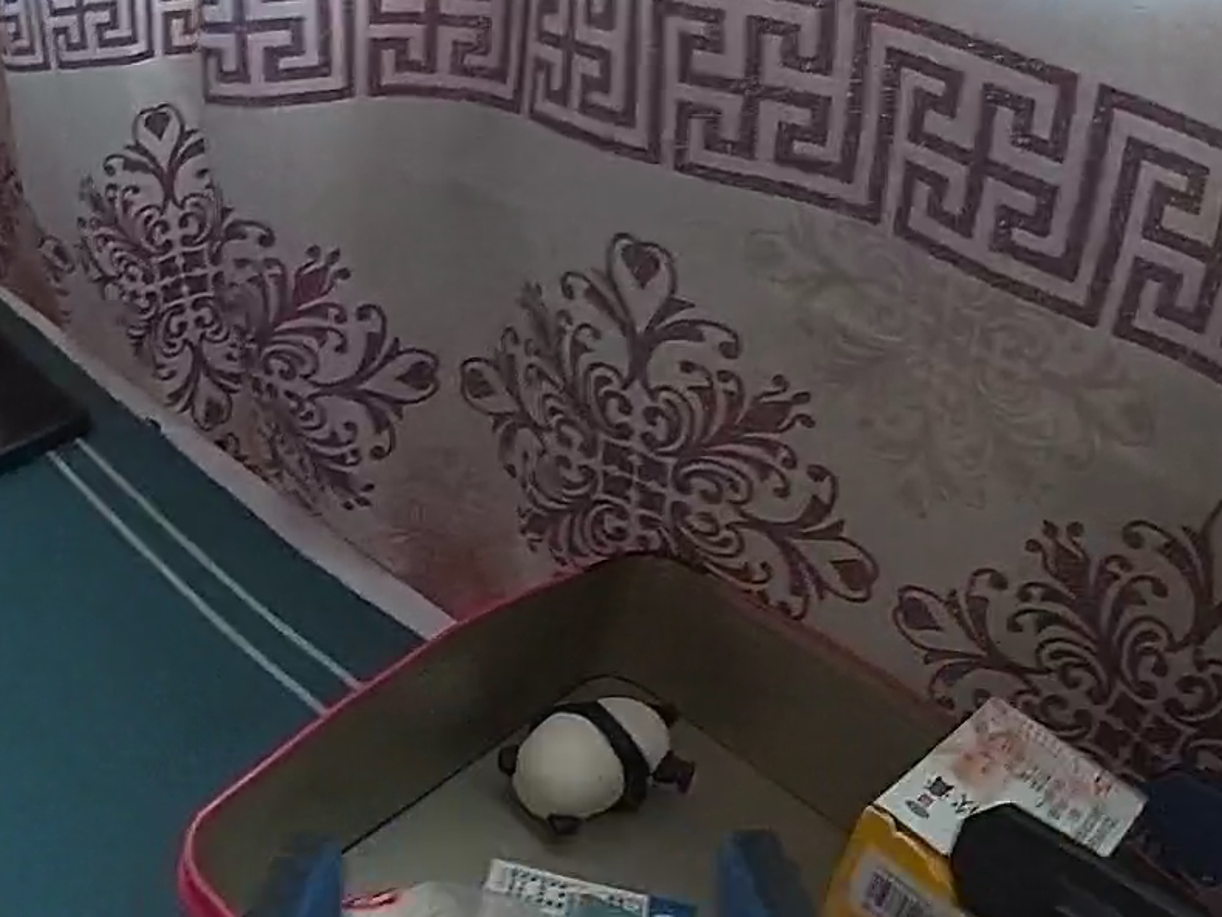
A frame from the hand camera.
The panda toy at (588, 760) is at a depth of 26 cm.
Along its longest axis, the panda toy at (588, 760) measures 5 cm.
The breadth of the panda toy at (588, 760) is about 3 cm.
